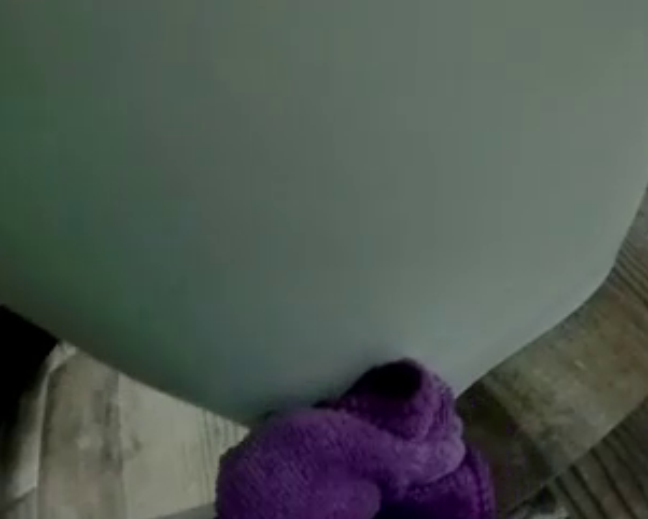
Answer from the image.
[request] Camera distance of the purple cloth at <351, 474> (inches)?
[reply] Looks like 3 in.
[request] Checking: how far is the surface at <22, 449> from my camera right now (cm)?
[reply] The surface at <22, 449> sits about 18 cm away.
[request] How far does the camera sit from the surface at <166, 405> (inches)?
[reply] About 7 in.
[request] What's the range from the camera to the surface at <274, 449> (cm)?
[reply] Approximately 7 cm.
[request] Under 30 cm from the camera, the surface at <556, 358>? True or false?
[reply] true
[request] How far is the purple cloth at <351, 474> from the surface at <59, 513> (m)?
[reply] It comes to 0.22 m.
